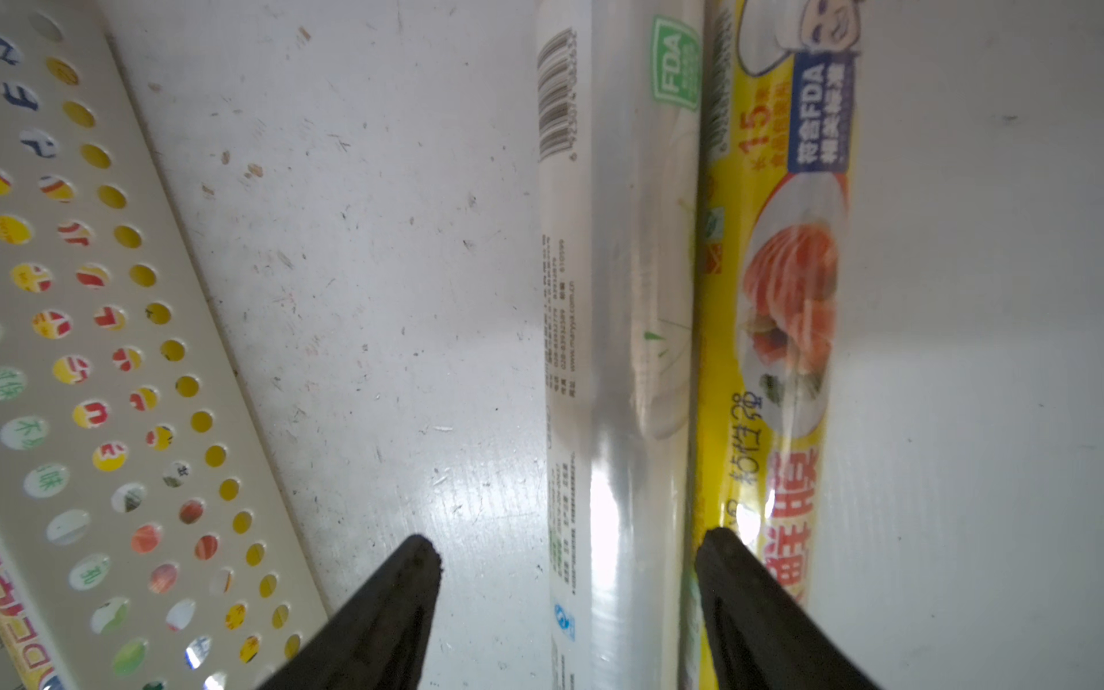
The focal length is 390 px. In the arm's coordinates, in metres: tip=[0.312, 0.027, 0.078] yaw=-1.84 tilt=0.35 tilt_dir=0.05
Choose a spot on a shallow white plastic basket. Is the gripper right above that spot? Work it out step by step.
Shallow white plastic basket: at (151, 552)
Going straight down, the gripper lands at: (569, 502)
Offset right in the image ≈ -0.144 m
Offset up in the image ≈ -0.024 m
Image right, in the arm's axes = (cos(yaw), sin(yaw)) = (cos(-1.84), sin(-1.84)) = (-0.266, -0.964)
Image up, in the arm's axes = (-sin(yaw), cos(yaw)) = (0.964, -0.266)
Move = offset right × image right + offset up × image up = -0.144 × (-0.266, -0.964) + (-0.024) × (0.964, -0.266) = (0.015, 0.145) m
New position = tip + move = (0.312, 0.027) + (0.015, 0.145) = (0.327, 0.172) m
Distance to move = √(0.015² + 0.145²) = 0.146 m
Lined up (within 0.02 m)? 0.146 ≥ 0.02, so no
